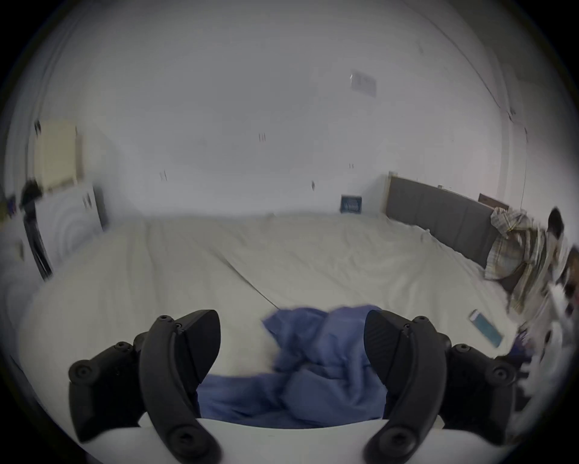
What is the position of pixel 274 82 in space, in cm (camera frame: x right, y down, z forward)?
(-9.3, -90.4, 77.5)

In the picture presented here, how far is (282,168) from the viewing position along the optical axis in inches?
40.02

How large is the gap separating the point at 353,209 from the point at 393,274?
2.593 feet

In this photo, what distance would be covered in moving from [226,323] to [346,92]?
1.362m

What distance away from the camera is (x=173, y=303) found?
345 millimetres

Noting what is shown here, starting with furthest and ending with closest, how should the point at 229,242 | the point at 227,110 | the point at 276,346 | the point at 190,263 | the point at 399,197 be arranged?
the point at 399,197, the point at 227,110, the point at 229,242, the point at 190,263, the point at 276,346

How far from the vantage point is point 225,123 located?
2.738 feet

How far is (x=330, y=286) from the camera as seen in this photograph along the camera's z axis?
467 millimetres

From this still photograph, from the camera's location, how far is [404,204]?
0.967 m

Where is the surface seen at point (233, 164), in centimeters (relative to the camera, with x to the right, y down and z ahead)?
(-33.8, -40.8, 94.5)

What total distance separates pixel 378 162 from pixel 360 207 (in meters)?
0.372

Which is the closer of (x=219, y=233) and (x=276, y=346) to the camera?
(x=276, y=346)

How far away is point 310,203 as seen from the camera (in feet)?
3.762

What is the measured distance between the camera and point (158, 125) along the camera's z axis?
729mm

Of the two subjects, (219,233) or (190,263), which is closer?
(190,263)

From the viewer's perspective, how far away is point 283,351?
0.276 meters

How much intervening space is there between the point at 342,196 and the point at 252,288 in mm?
962

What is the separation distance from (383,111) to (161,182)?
5.363 feet

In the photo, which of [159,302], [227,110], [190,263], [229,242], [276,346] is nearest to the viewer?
[276,346]

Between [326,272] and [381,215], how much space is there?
83.3cm

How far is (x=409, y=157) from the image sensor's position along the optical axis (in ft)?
3.761

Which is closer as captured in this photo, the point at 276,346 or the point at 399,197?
the point at 276,346

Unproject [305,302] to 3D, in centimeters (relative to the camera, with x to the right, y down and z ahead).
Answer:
(3.8, 17.6, 40.8)
